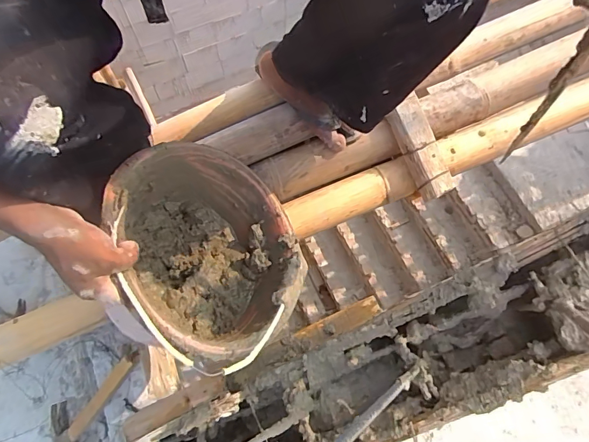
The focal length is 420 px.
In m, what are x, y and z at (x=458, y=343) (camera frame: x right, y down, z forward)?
(0.190, 0.142, 0.487)

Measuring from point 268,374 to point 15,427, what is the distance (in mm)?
604

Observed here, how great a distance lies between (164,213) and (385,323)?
1.197 feet

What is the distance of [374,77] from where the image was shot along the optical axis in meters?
0.56

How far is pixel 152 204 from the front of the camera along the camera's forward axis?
2.050 feet

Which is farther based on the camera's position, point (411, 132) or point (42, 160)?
point (411, 132)

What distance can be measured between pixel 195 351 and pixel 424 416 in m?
0.26

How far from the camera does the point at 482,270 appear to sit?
0.45 meters

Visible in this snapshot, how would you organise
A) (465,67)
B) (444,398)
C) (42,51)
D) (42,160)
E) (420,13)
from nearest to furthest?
(42,51) → (42,160) → (420,13) → (444,398) → (465,67)

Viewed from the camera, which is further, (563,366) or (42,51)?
(563,366)

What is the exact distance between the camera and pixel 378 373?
1.770ft

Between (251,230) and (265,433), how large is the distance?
0.30 meters

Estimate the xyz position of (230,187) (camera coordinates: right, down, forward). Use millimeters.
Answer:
(-100, -52, 652)

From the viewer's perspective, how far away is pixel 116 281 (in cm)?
43.5

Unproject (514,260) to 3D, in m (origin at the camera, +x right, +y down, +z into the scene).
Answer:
(0.226, 0.040, 0.431)

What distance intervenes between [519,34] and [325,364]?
2.366 ft

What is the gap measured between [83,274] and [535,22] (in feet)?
2.96

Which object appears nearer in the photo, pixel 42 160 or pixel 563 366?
pixel 42 160

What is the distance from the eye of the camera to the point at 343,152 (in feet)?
2.52

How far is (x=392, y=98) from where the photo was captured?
0.60 m

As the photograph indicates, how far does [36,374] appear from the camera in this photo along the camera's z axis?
2.715 ft

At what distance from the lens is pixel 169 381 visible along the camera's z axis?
0.87 meters

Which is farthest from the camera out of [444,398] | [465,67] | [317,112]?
[465,67]
